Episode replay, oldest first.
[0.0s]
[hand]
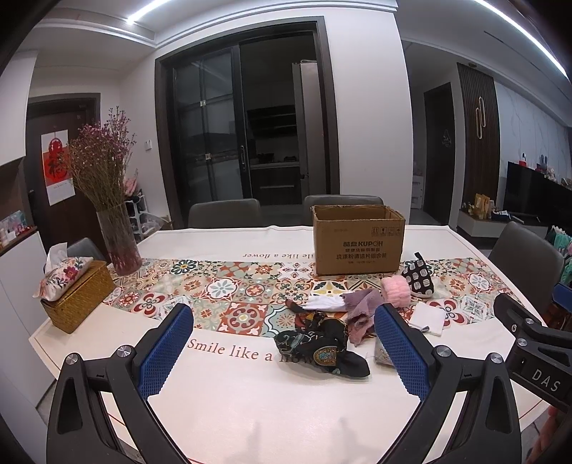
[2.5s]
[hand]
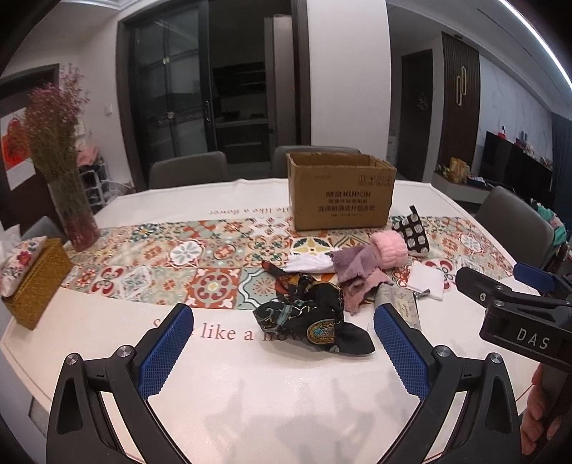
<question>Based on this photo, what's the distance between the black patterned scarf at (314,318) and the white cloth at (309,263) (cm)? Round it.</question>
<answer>It's about 16 centimeters.</answer>
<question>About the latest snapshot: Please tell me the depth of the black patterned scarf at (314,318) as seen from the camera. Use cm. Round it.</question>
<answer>It's roughly 25 centimeters from the lens.</answer>
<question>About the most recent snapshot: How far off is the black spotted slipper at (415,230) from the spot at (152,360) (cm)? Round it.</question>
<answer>I'd say 48 centimeters.</answer>
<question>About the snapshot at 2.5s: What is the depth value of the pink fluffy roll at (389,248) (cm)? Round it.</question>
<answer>37 centimeters from the camera.</answer>
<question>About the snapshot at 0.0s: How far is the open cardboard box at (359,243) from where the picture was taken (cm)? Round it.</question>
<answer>Somewhere near 52 centimeters.</answer>
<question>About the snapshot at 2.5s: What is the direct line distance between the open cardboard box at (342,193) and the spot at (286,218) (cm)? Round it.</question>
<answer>About 17 centimeters.</answer>
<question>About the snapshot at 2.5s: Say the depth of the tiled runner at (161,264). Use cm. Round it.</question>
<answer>The tiled runner at (161,264) sits about 42 centimeters away.</answer>
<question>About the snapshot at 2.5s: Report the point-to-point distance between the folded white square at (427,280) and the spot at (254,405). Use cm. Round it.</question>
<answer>Just about 36 centimeters.</answer>
